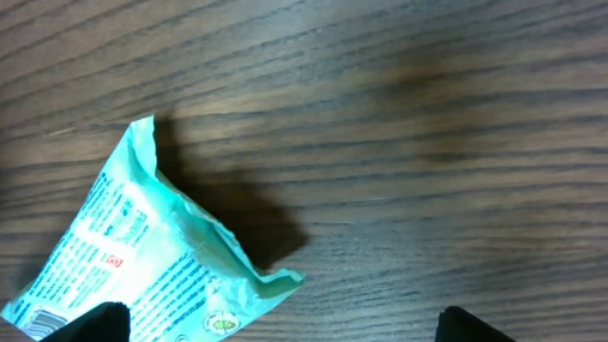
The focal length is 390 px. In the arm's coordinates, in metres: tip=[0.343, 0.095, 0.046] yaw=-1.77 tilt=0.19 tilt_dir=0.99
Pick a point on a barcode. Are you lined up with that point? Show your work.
Barcode: pixel (47, 322)
Spot straight below the gripper: (311, 226)
Offset right in the picture ≈ -0.105 m
Offset up in the picture ≈ -0.044 m
Picture right, in the arm's axes = (cos(yaw), sin(yaw)) = (cos(-1.77), sin(-1.77)) = (-0.198, -0.980)
Picture up, in the arm's axes = (-sin(yaw), cos(yaw)) = (0.980, -0.198)
Move = offset right × picture right + offset up × picture up = -0.105 × (-0.198, -0.980) + (-0.044) × (0.980, -0.198) = (-0.022, 0.112) m
Goal = tip + move = (0.343, 0.095) + (-0.022, 0.112) = (0.321, 0.207) m
Length of the move = √((-0.022)² + 0.112²) = 0.114 m
Lined up (within 0.02 m)? 0.114 ≥ 0.02, so no
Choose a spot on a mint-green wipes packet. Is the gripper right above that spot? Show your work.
Mint-green wipes packet: pixel (146, 255)
Spot straight below the gripper: (311, 226)
Offset right in the picture ≈ -0.054 m
Offset up in the picture ≈ -0.005 m
Picture right, in the arm's axes = (cos(yaw), sin(yaw)) = (cos(-1.77), sin(-1.77)) = (-0.198, -0.980)
Picture up, in the arm's axes = (-sin(yaw), cos(yaw)) = (0.980, -0.198)
Move = offset right × picture right + offset up × picture up = -0.054 × (-0.198, -0.980) + (-0.005) × (0.980, -0.198) = (0.006, 0.054) m
Goal = tip + move = (0.343, 0.095) + (0.006, 0.054) = (0.349, 0.149) m
Length of the move = √(0.006² + 0.054²) = 0.054 m
Lined up (within 0.02 m)? 0.054 ≥ 0.02, so no
